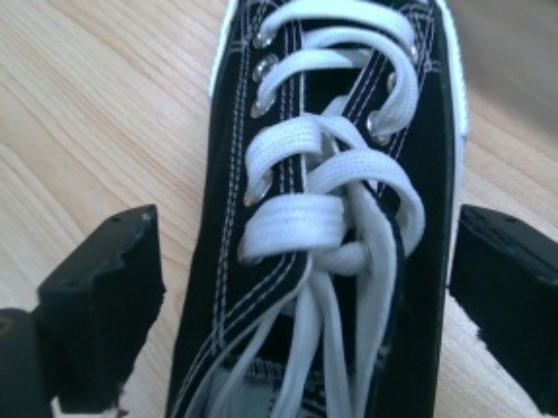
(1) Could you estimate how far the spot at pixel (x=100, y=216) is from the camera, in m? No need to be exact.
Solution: 0.18m
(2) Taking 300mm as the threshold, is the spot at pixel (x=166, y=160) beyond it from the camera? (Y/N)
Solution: N
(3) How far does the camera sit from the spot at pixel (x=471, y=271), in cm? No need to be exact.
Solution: 9cm
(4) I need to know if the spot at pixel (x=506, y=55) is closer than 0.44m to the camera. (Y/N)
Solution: Y
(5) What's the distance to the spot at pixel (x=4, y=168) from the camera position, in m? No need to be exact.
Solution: 0.19m
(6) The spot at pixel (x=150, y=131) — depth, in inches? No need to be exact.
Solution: 7in
